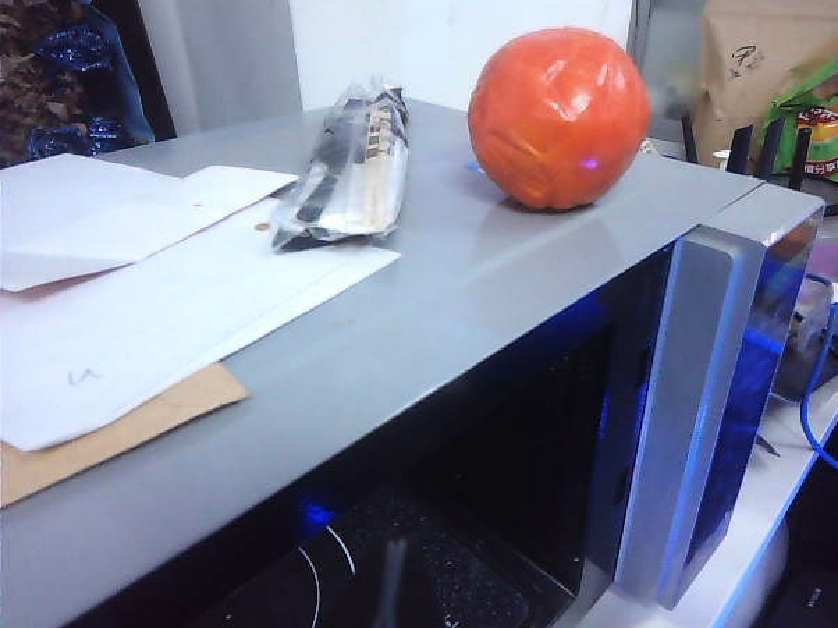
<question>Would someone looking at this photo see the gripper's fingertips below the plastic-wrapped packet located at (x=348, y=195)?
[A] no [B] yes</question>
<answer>B</answer>
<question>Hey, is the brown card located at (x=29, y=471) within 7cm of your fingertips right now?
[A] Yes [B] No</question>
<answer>B</answer>
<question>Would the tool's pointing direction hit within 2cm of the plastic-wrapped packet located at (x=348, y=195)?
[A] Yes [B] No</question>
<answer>B</answer>
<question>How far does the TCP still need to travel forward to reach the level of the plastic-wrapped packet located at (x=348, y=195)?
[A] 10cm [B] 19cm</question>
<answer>B</answer>
